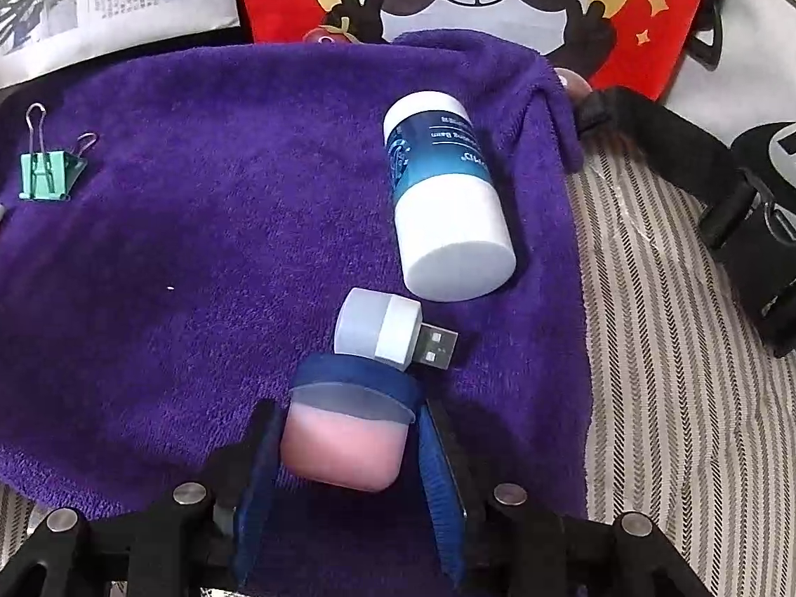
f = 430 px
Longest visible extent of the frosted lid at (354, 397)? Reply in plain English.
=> It comes to about 3.5 centimetres.
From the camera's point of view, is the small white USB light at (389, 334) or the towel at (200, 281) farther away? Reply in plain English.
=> Probably the towel.
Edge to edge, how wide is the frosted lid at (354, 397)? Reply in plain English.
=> I'd put it at 1.6 centimetres.
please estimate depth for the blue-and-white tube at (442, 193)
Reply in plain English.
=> The blue-and-white tube at (442, 193) sits about 12.6 centimetres away.
